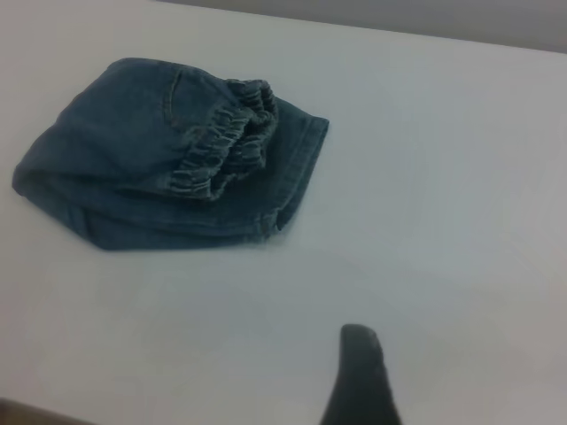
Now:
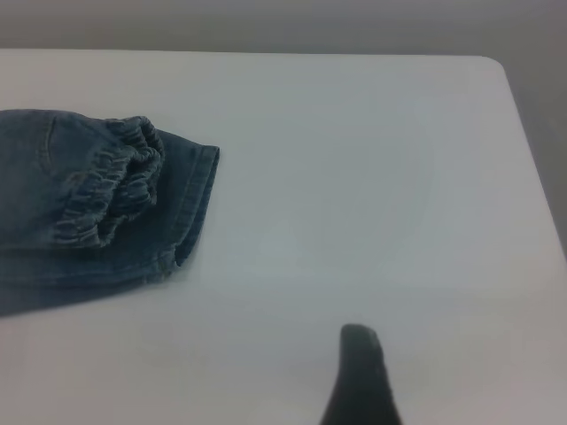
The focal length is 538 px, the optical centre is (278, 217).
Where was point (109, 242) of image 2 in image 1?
[218, 196]
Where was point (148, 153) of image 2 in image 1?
[265, 117]
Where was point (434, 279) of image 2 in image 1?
[536, 284]
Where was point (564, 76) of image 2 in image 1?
out of view
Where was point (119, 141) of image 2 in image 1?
[238, 101]
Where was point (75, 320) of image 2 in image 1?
[178, 264]
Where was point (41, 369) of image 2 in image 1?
[143, 304]
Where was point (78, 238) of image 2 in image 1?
[191, 189]
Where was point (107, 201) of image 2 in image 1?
[223, 158]
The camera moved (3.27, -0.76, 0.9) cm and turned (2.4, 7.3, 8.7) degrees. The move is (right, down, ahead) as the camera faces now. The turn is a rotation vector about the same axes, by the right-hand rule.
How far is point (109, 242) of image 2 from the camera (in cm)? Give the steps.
In image 1: (218, 196)
Lens distortion: small
Corrected for the turn = (218, 196) rotated by (-2.4, -7.3, -8.7) degrees = (147, 233)
Parallax in x = 147 - 109 = 38 px
Pixels from centre = 147 - 278 = -131 px
Depth = (focal length * move right - pixels from centre * move ahead) / parallax = (538 * 3.27 - (-131) * 0.9) / 38 = (1759.26 - (-117.9)) / 38 = 1877.16 / 38 = 49.4 cm
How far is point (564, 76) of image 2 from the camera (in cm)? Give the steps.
In image 1: out of view, so can't triangulate
Depth by eye ≈ 80.3 cm
